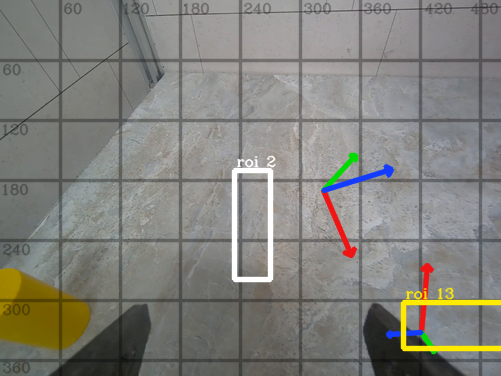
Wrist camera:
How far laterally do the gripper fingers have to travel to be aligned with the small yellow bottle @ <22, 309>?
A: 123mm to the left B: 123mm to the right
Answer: A
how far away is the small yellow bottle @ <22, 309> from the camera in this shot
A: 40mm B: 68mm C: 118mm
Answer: C
